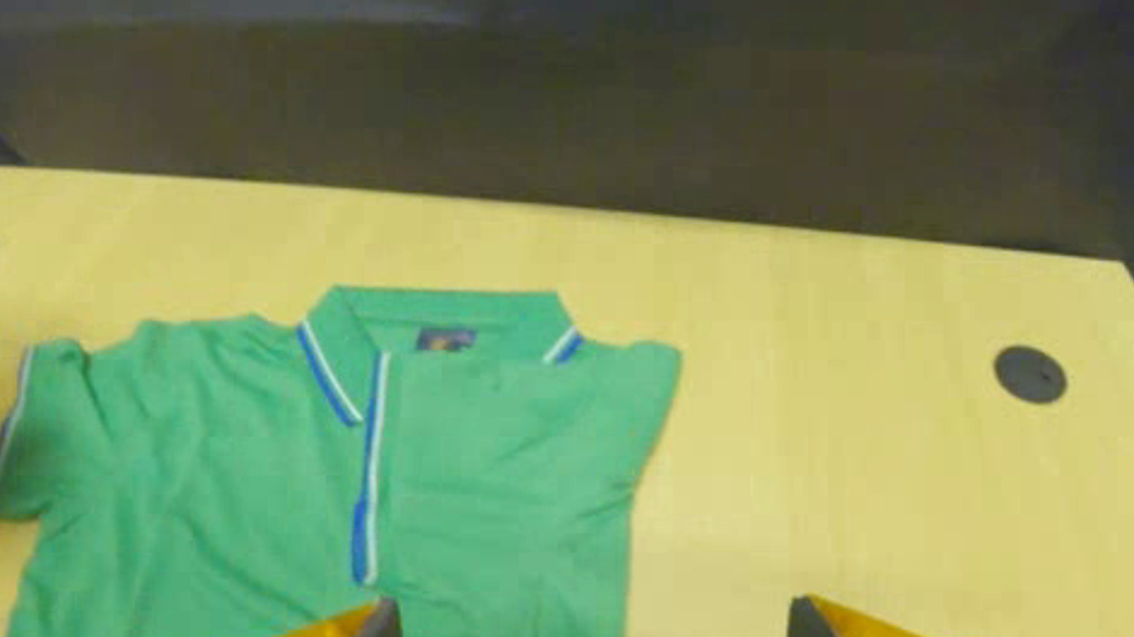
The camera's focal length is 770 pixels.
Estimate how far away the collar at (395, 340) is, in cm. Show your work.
Real size ≈ 16.0 cm
Edge pixels: (309, 367), (549, 294)
Size in pixels = √((549 - 309)² + (367 - 294)²) = 251 px
Distance = focal length × real size / size in pixels = 770 × 16.0 / 251 = 49.1 cm
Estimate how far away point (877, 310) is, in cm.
50.4
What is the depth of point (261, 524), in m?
0.34
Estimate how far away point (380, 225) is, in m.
0.57
